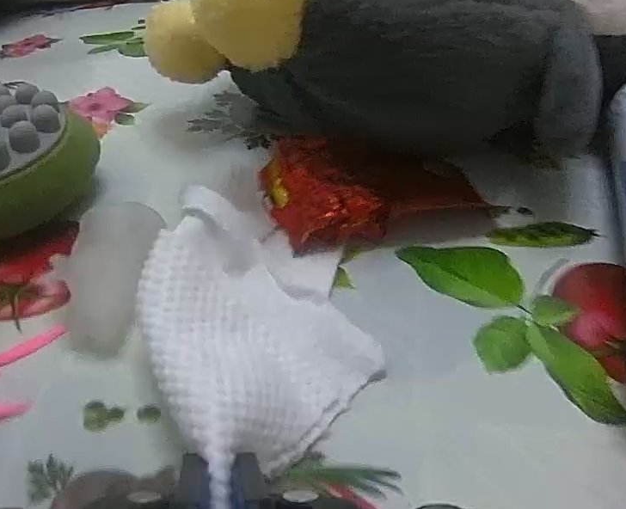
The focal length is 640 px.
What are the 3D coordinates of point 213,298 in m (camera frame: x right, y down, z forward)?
(-0.031, 0.014, 0.199)

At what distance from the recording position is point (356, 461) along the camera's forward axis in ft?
0.610

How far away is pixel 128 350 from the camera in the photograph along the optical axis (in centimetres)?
21.9

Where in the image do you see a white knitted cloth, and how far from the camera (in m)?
[237, 317], 0.199 m

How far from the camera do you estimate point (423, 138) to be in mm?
272

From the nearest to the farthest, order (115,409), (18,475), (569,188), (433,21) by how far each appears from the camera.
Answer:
(18,475), (115,409), (433,21), (569,188)

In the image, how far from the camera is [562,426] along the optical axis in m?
0.197

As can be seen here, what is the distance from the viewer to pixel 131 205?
28.4 cm

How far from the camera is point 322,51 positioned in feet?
0.745

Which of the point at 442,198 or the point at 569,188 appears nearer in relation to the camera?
the point at 442,198

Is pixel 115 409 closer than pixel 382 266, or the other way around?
pixel 115 409

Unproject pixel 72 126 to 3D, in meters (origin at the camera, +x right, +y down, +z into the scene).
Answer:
(-0.111, -0.062, 0.282)

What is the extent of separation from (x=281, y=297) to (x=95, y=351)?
0.232 feet

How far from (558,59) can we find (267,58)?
127 mm

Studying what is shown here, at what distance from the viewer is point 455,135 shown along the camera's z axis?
0.270 metres

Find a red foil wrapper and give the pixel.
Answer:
(332, 188)

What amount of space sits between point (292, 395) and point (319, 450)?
1.9cm

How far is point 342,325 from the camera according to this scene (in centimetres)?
21.6

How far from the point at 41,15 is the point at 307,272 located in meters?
0.476
